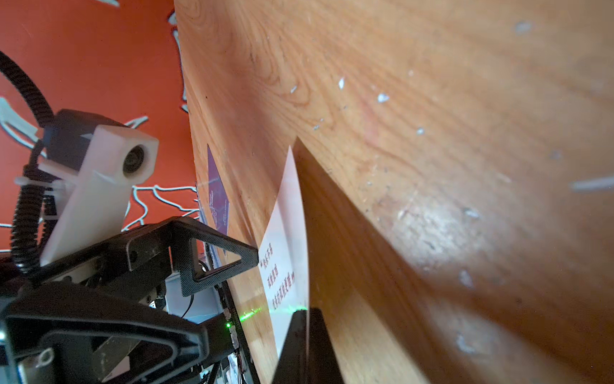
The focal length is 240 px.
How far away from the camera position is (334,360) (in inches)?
2.72

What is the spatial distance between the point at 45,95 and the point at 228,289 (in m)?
0.399

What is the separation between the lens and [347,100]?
83 millimetres

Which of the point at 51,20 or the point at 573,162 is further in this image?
the point at 51,20

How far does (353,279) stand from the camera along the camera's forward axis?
100 mm

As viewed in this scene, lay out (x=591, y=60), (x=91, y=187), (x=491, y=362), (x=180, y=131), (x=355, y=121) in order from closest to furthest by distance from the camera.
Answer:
(x=591, y=60), (x=491, y=362), (x=355, y=121), (x=91, y=187), (x=180, y=131)

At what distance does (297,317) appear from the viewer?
88 millimetres

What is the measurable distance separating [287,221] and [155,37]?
0.419 metres

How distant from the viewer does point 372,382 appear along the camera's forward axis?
0.104 metres

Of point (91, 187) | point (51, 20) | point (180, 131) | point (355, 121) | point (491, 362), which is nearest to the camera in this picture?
point (491, 362)

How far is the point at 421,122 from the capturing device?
0.204 ft

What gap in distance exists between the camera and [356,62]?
77 mm

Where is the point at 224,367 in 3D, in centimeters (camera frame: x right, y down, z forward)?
(-13.8, 27.4, 41.0)

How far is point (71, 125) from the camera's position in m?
0.154

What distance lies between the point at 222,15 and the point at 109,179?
0.132 metres

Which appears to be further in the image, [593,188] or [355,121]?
[355,121]

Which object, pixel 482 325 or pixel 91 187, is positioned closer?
pixel 482 325

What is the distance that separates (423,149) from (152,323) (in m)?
0.139

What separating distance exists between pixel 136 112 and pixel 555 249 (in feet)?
1.807

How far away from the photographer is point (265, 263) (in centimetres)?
19.8

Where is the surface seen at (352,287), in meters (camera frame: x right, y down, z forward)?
(0.019, 0.037, 0.102)

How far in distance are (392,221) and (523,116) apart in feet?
0.133

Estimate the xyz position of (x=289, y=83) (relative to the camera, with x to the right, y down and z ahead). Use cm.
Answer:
(-0.8, -4.8, 11.3)
